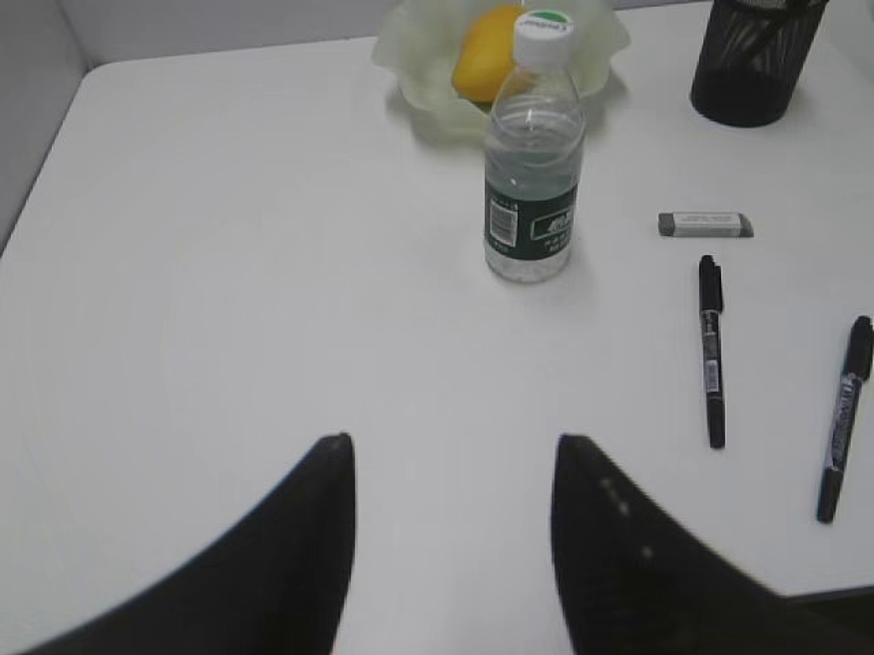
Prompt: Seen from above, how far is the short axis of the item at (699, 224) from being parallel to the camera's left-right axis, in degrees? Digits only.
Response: 80

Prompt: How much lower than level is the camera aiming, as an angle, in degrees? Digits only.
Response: 52

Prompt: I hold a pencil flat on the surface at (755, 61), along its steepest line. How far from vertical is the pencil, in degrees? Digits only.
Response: 2

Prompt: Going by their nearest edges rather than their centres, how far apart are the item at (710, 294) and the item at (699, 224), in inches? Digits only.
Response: 1.1

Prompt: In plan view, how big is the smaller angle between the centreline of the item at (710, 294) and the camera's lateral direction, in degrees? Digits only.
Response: 77

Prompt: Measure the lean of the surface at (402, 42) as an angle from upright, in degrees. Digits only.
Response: 38

